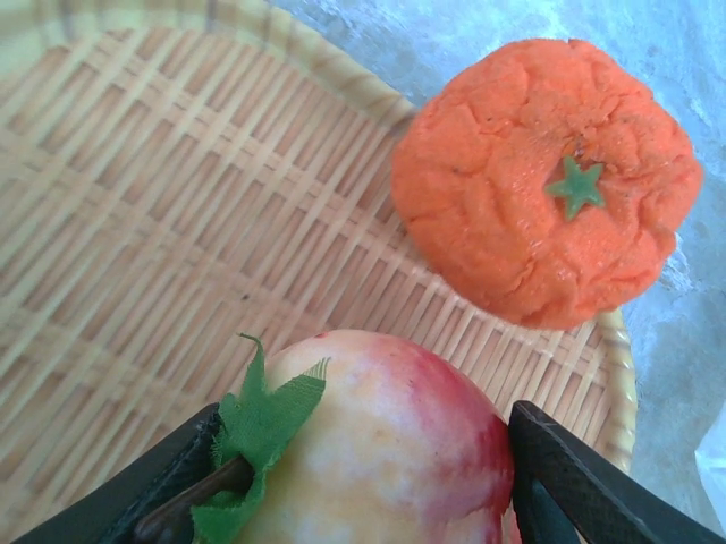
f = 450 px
From the viewpoint of this photo, the point at (481, 134) is 7.7 cm away.
From where the picture was taken, the woven mat at (148, 226) is about 10.9 cm away.
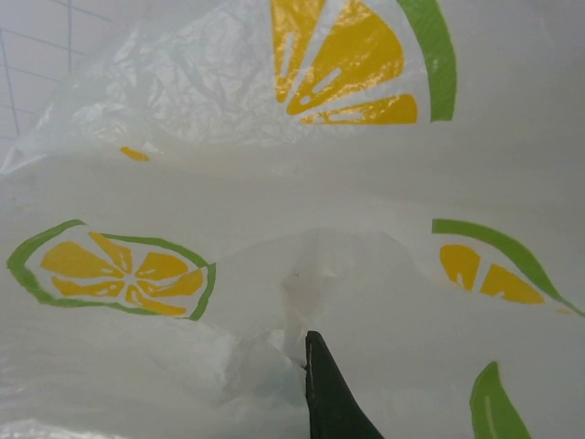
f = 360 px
From the viewpoint of this photo, the point at (81, 27) is 43.9 cm away.
From where the picture was taken, the point at (483, 203) is about 22.2 cm away.
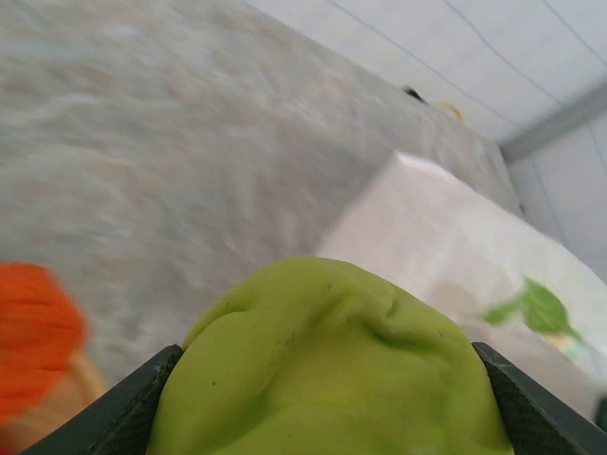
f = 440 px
From the viewpoint of this photo, the yellow-green fruit at (331, 361) is 8.0 cm away.
From where the picture was taken, the marbled bench at (132, 117) is about 31.6 cm away.
